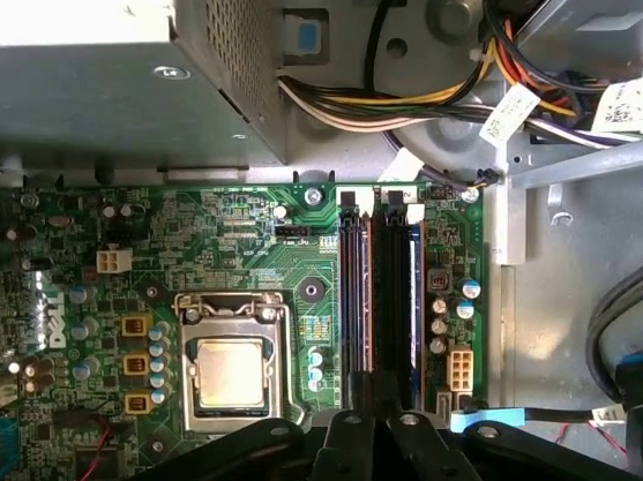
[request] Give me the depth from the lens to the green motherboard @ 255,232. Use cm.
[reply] About 21.4 cm.
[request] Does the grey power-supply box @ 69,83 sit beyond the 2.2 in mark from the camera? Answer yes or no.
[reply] Yes.
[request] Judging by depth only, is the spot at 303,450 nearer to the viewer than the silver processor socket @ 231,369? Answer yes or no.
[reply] Yes.
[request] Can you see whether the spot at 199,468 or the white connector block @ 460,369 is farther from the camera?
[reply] The white connector block @ 460,369.
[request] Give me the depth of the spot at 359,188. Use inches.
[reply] About 8.1 in.
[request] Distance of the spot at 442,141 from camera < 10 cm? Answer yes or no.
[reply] No.
